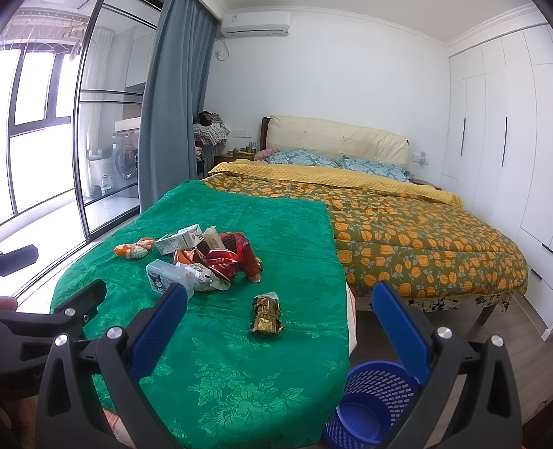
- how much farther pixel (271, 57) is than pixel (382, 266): 1.519 meters
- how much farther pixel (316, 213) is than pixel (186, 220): 0.114 meters
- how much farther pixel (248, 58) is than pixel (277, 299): 1.847 meters
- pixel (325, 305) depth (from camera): 0.397 meters
